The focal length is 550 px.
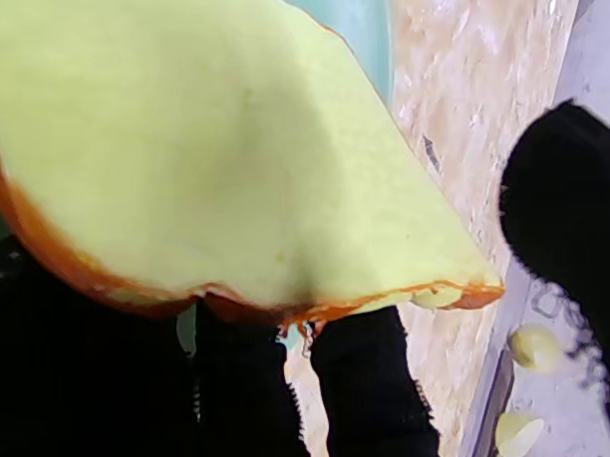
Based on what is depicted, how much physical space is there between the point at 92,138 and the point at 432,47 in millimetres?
235

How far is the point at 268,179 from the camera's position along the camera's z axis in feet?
0.371

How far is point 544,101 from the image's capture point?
486mm

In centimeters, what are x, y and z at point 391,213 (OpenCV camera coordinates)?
(2.2, -0.4, 13.7)

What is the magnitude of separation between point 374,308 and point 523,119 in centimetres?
38.1

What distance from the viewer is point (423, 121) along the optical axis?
0.292 m

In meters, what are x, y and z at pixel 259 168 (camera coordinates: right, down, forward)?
(-0.009, -0.012, 0.113)

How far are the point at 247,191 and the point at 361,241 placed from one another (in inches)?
1.18

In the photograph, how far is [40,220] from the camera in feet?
0.258

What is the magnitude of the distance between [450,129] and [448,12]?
0.066m

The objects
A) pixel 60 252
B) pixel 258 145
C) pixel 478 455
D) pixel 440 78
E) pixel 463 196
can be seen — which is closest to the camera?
pixel 60 252

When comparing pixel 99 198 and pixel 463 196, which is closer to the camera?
pixel 99 198

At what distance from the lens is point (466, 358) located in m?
0.430

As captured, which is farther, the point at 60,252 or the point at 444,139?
the point at 444,139

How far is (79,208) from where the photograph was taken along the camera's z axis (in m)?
0.083

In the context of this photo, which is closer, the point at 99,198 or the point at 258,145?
the point at 99,198

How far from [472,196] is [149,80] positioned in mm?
308

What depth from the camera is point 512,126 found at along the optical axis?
16.77 inches

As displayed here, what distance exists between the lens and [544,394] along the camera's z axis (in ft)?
1.597

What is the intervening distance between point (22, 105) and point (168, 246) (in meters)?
0.031

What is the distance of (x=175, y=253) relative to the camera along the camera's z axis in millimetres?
90

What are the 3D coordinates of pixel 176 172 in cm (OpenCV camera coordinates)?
(-2.3, -1.0, 9.9)

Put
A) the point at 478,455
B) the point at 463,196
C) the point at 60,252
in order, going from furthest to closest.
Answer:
the point at 478,455 > the point at 463,196 > the point at 60,252
